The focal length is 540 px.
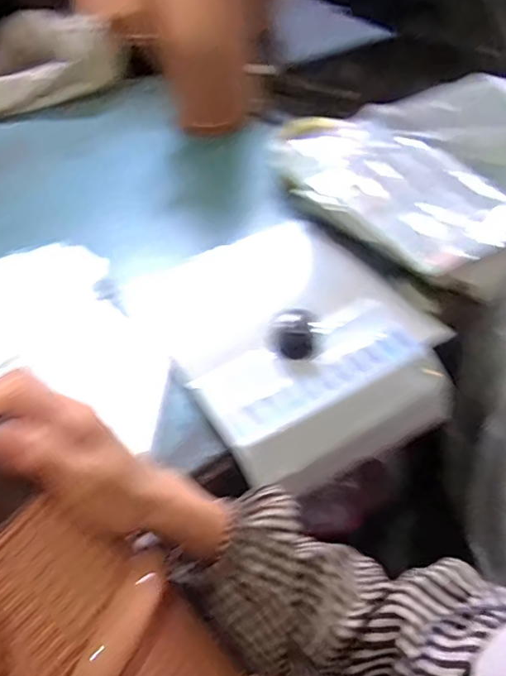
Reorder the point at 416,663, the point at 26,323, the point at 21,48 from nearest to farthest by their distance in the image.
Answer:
the point at 416,663 < the point at 26,323 < the point at 21,48

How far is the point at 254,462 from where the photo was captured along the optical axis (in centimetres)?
53.6

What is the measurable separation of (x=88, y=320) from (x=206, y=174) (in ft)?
1.178

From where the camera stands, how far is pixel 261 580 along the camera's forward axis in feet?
1.115

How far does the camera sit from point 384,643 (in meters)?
0.341

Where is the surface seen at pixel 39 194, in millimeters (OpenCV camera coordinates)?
(-357, -238, 887)

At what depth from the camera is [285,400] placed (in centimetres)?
57.6

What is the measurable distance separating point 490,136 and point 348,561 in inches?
35.12

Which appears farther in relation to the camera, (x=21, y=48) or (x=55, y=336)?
(x=21, y=48)

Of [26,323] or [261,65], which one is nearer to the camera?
[26,323]

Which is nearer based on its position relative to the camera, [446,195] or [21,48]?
[446,195]

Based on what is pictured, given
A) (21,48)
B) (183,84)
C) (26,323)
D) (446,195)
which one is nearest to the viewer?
(26,323)

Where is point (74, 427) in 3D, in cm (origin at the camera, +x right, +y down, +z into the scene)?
(-10.0, 5.0, 29.3)

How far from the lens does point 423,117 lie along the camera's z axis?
1160 millimetres

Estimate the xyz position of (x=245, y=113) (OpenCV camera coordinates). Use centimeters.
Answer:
(-1.6, -42.5, 104.6)

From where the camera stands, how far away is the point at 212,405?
558mm

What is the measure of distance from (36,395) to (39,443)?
0.142 ft

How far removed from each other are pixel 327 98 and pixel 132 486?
1954 mm

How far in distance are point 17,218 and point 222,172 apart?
13.71 inches

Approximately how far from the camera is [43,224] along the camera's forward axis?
89.0cm

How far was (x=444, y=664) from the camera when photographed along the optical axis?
0.993 ft

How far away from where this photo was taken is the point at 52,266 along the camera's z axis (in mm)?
698

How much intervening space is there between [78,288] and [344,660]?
514 mm
